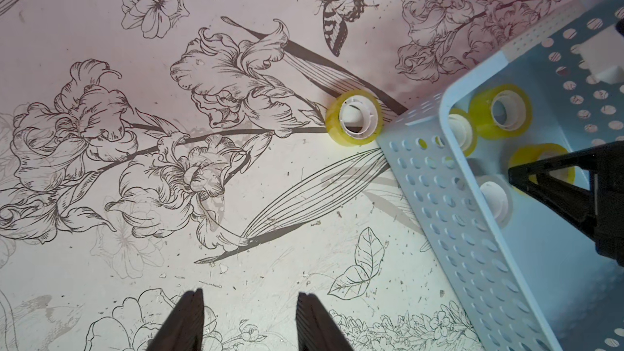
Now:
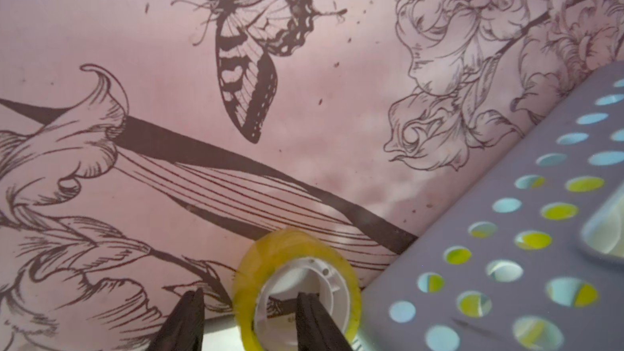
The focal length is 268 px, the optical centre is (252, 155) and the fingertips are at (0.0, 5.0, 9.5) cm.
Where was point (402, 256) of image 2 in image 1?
[399, 115]
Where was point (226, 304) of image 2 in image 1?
[322, 122]
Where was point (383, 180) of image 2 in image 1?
[394, 81]
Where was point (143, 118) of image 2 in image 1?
[294, 41]
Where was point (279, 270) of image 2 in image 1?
[348, 101]
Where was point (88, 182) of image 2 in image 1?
[273, 63]
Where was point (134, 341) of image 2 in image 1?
[286, 129]
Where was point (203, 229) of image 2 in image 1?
[314, 89]
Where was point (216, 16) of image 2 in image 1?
[323, 4]
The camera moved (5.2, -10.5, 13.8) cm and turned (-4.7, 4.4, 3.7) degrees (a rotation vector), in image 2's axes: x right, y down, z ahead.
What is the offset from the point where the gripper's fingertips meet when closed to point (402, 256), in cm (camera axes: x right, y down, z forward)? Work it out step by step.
Match in image 1: (399, 115)
Lens distortion: small
With the camera's turn undone = (399, 115) rotated by (4.7, -4.4, -3.7) degrees = (372, 86)
Disparity in y = 86 − 256 = -170 px
Pixels from centre = 86 − 155 = -69 px
Depth = (focal length × move down − pixels from centre × move ahead) / disparity = (268 × (-10.5) − (-69) × 13.8) / (-170) = (-2814 − (-952.2)) / (-170) = -1861.8 / (-170) = 11.0 cm
Right of the camera ≈ 6.2 cm
Down from the camera ≈ 3.8 cm
Offset = (right, down, depth) − fingertips = (6.2, 3.8, 11.0) − (0.0, 5.0, 9.5) = (6.2, -1.2, 1.5) cm
If I closed now, would that point be between the fingertips? no
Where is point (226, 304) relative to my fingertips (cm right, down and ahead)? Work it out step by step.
Match in image 1: (322, 122)
Lens distortion: small
With the camera's turn undone = (322, 122) rotated by (4.7, -4.4, -3.7) degrees = (298, 96)
Disparity in y = 96 − 304 = -208 px
Pixels from centre = 96 − 155 = -59 px
Depth = (focal length × move down − pixels from centre × move ahead) / disparity = (268 × (-10.5) − (-59) × 13.8) / (-208) = (-2814 − (-814.2)) / (-208) = -1999.8 / (-208) = 9.6 cm
Right of the camera ≈ -0.9 cm
Down from the camera ≈ 5.0 cm
Offset = (right, down, depth) − fingertips = (-0.9, 5.0, 9.6) − (0.0, 5.0, 9.5) = (-0.9, 0.0, 0.1) cm
If I closed now, would that point be between the fingertips? yes
